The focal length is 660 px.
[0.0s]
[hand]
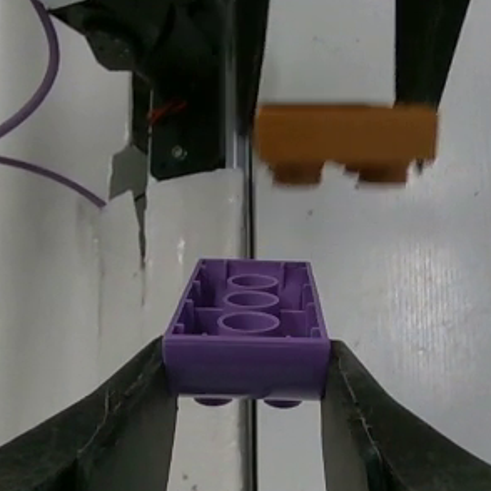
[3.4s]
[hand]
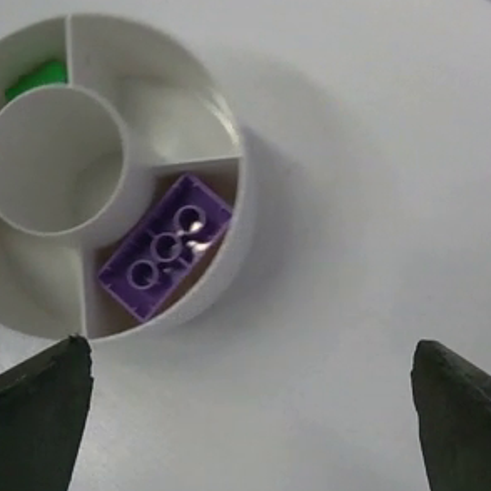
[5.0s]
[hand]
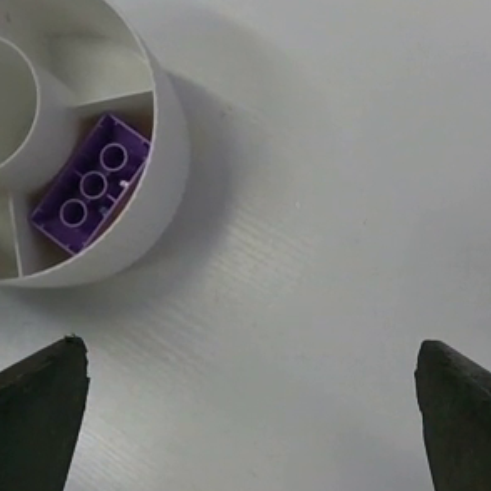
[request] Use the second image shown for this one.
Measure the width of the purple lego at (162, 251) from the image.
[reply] 3.2 cm.
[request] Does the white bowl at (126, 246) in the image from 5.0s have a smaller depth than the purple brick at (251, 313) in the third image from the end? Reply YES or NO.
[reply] NO.
